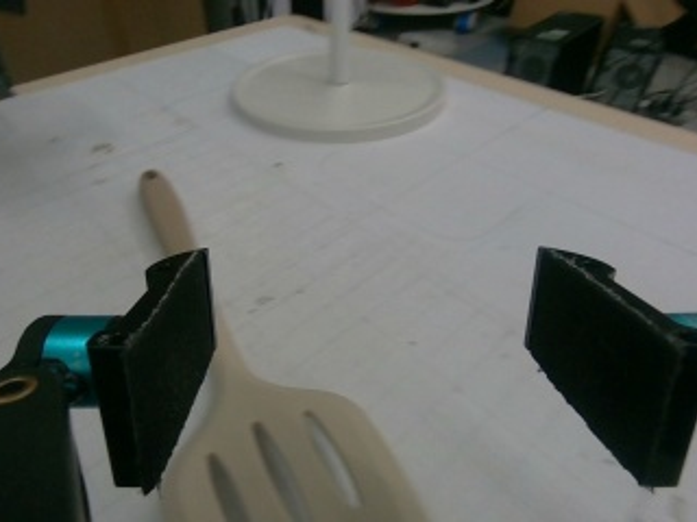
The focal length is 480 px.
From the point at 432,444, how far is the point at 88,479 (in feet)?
0.464

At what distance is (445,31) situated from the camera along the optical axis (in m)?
2.798

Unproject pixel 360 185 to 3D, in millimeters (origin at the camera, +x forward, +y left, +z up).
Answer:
(348, -8, 55)

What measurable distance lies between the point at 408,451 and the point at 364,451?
1.35 inches

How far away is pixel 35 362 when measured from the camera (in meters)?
0.070

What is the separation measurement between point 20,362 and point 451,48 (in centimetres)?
283.3

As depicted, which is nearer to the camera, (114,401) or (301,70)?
(114,401)

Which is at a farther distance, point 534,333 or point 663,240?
point 663,240

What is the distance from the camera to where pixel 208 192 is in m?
0.340

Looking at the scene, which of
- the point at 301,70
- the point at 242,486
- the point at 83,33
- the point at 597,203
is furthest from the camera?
the point at 83,33

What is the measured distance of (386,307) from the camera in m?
0.258

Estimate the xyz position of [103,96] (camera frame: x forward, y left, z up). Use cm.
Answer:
(47.4, 25.4, 17.0)

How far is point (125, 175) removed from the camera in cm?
35.8

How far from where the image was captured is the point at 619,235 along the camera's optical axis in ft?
1.009

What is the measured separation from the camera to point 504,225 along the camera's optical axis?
1.034ft

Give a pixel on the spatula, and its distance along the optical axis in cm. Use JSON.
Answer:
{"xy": [284, 446], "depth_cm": 17.4}

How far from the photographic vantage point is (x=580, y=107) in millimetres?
451

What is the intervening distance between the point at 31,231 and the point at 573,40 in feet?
5.730
